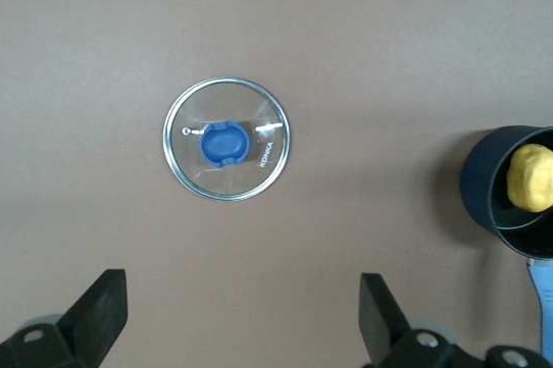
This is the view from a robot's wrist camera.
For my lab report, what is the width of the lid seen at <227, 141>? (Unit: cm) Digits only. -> 17.4
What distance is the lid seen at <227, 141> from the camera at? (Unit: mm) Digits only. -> 488
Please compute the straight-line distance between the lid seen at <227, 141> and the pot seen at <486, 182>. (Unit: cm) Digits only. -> 33.3
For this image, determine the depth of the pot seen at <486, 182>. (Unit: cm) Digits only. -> 50.1
